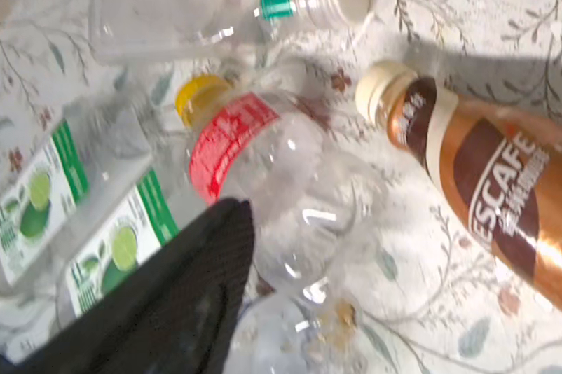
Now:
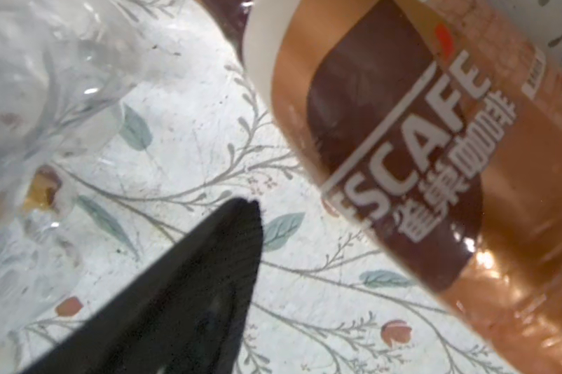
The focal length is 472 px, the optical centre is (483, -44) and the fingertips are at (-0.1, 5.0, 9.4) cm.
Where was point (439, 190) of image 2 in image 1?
[515, 201]
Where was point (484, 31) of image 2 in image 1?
[532, 123]
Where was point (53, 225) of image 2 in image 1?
[352, 351]
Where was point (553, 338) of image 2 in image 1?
out of view
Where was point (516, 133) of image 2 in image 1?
[550, 166]
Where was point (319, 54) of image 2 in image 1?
[454, 150]
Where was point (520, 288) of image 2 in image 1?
out of view
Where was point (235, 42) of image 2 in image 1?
[423, 163]
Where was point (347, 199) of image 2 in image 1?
[478, 220]
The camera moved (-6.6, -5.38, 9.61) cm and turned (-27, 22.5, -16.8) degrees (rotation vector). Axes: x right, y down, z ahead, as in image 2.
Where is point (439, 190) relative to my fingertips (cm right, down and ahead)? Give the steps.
Same point in image 1: (515, 201)
Lens distortion: small
Corrected for the turn = (515, 201) rotated by (27, -22.5, 16.8) degrees = (292, -61)
Shift in y = -61 − 190 = -251 px
Pixels from centre = -61 − (-44) = -17 px
Depth = (focal length × move down − pixels from centre × move ahead) / shift = (472 × (-5.38) − (-17) × 9.61) / (-251) = (-2539.36 − (-163.37)) / (-251) = -2375.99 / (-251) = 9.5 cm
Right of the camera ≈ -0.9 cm
Down from the camera ≈ 4.4 cm
Offset = (right, down, depth) − fingertips = (-0.9, 4.4, 9.5) − (-0.1, 5.0, 9.4) = (-0.8, -0.6, 0.1) cm
Between the fingers? yes
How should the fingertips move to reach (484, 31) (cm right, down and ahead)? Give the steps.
Same point in image 1: (532, 123)
Lens distortion: small
Corrected for the turn = (532, 123) rotated by (27, -22.5, 16.8) degrees = (326, -125)
Shift in x = 326 − 484 = -158 px
Pixels from centre = 326 − 483 = -157 px
Depth = (focal length × move right − pixels from centre × move ahead) / shift = (472 × (-6.6) − (-157) × 9.61) / (-158) = (-3115.2 − (-1508.77)) / (-158) = -1606.43 / (-158) = 10.2 cm
Right of the camera = (x − centre x) × depth / focal length = (484 − 483) × 10.2 / 472 = 0.0 cm
Down from the camera = (y − centre y) × depth / focal length = (31 − (-44)) × 10.2 / 472 = 1.6 cm
Offset = (right, down, depth) − fingertips = (0.0, 1.6, 10.2) − (-0.1, 5.0, 9.4) = (0.1, -3.4, 0.8) cm
Between the fingers? no
